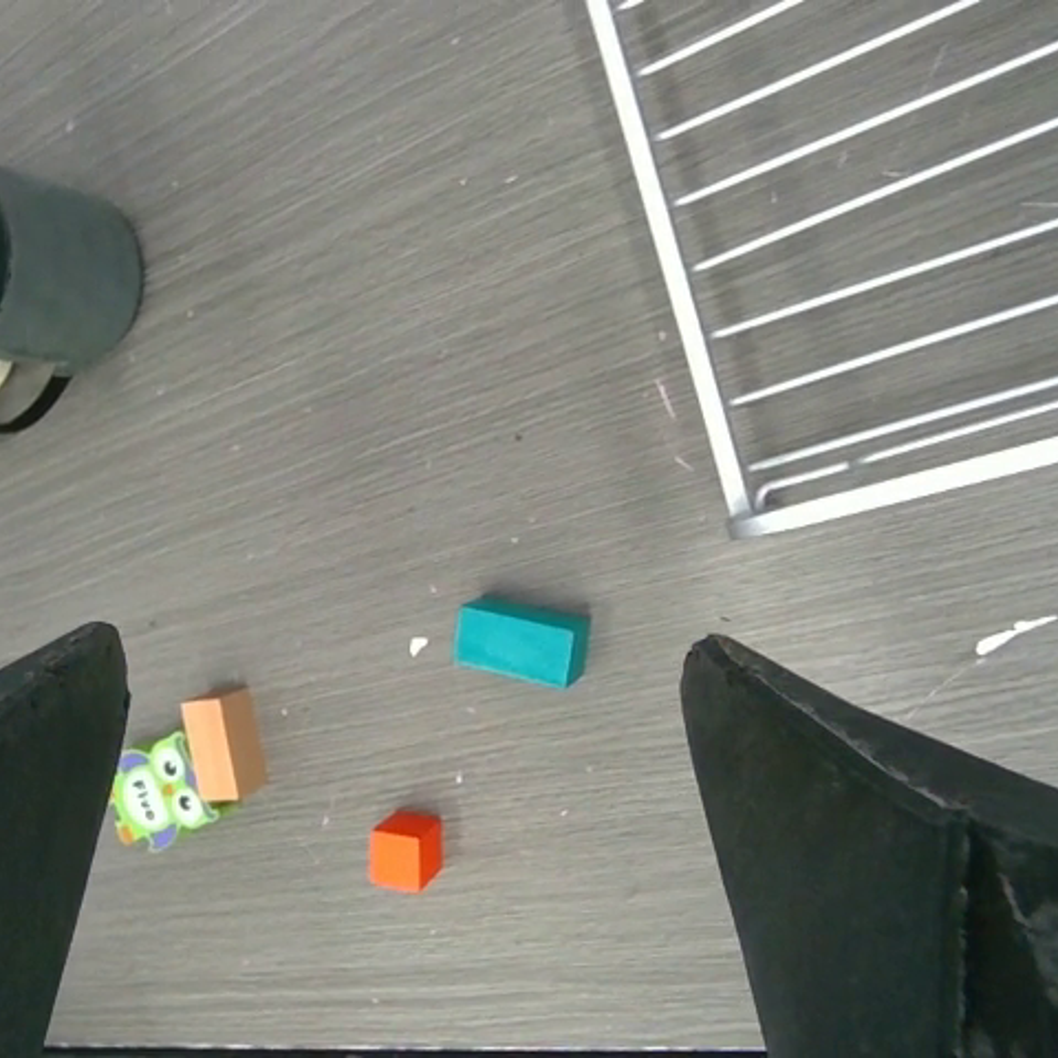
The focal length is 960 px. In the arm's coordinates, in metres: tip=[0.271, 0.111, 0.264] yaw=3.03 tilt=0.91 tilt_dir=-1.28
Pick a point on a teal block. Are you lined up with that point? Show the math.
Teal block: pixel (519, 640)
Where the gripper would land if lowered straight down: (696, 549)
Error right in the picture ≈ -0.065 m
Error up in the picture ≈ -0.037 m
Picture right, in the arm's axes = (cos(yaw), sin(yaw)) = (cos(3.03), sin(3.03)) = (-0.994, 0.111)
Picture up, in the arm's axes = (-sin(yaw), cos(yaw)) = (-0.111, -0.994)
Move = error right × picture right + error up × picture up = -0.065 × (-0.994, 0.111) + (-0.037) × (-0.111, -0.994) = (0.069, 0.030) m
Goal = tip + move = (0.271, 0.111) + (0.069, 0.030) = (0.340, 0.141) m
Length of the move = √(0.069² + 0.030²) = 0.075 m
Lined up (within 0.02 m)? 0.075 ≥ 0.02, so no
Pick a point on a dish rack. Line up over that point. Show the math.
Dish rack: pixel (1006, 208)
Where the gripper would land if lowered straight down: (696, 549)
Error right in the picture ≈ 0.101 m
Error up in the picture ≈ 0.119 m
Picture right, in the arm's axes = (cos(yaw), sin(yaw)) = (cos(3.03), sin(3.03)) = (-0.994, 0.111)
Picture up, in the arm's axes = (-sin(yaw), cos(yaw)) = (-0.111, -0.994)
Move = error right × picture right + error up × picture up = 0.101 × (-0.994, 0.111) + 0.119 × (-0.111, -0.994) = (-0.114, -0.107) m
Goal = tip + move = (0.271, 0.111) + (-0.114, -0.107) = (0.157, 0.004) m
Length of the move = √((-0.114)² + (-0.107)²) = 0.156 m
Lined up to begin with (within 0.02 m)? 0.156 ≥ 0.02, so no
